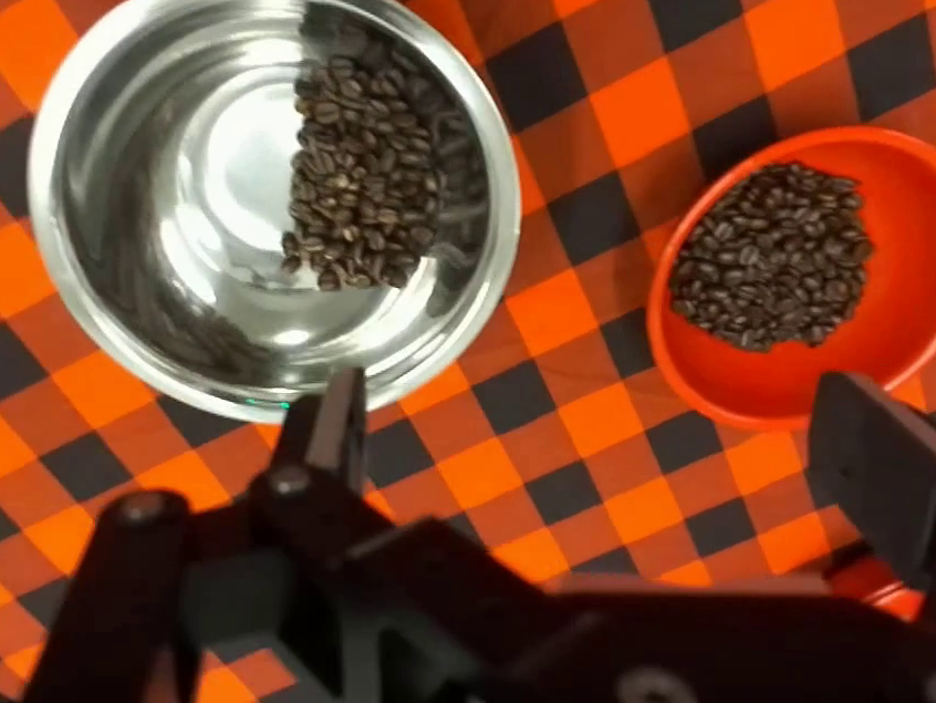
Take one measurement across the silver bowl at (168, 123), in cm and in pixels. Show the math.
True size ≈ 19.8 cm
Edge pixels: (33, 225), (512, 156)
Apparent size = √((512 − 33)² + (225 − 156)²) = 484 px
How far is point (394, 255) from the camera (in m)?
0.41
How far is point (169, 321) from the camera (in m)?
0.40
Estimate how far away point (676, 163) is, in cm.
41.7
